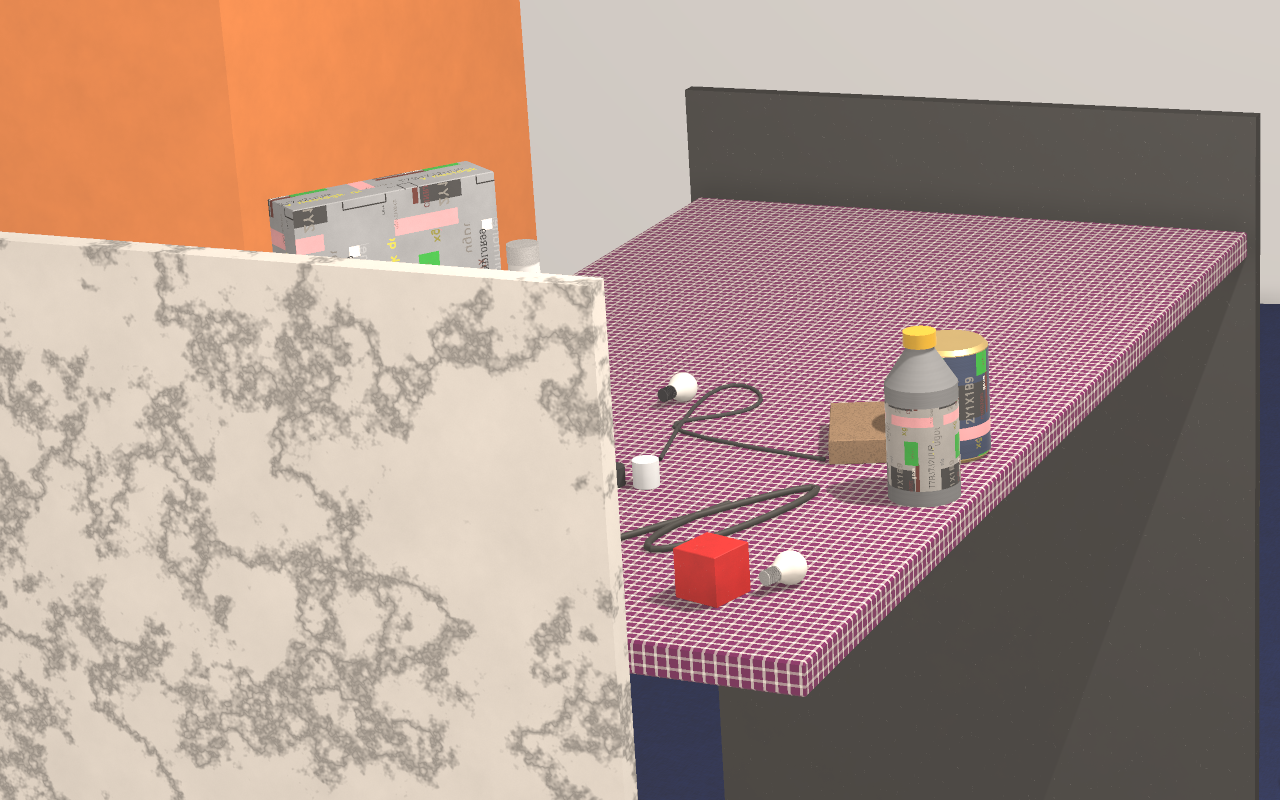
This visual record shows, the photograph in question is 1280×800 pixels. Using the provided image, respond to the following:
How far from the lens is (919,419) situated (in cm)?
280.6

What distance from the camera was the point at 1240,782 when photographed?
3838 millimetres

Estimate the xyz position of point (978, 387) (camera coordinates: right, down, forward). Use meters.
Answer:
(0.312, -0.012, 2.918)

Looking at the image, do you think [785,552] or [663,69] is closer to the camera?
[785,552]

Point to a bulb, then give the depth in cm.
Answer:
(785, 569), 265.7 cm

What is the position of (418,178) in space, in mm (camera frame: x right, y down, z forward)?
(-203, -203, 2900)

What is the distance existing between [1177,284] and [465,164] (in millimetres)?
903

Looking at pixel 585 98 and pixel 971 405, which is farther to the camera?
pixel 585 98

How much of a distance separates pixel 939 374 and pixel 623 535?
1.031 ft

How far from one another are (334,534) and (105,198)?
1617mm

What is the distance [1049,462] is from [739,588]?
123.6cm

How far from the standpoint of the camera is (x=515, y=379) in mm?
2139

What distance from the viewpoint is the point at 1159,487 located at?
3.76 m

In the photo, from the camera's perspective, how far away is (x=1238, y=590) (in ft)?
12.34

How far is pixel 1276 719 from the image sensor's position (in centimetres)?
437.5

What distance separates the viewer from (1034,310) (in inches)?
133.04

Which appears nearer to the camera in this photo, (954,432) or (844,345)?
(954,432)

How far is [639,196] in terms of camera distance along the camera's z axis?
21.243ft
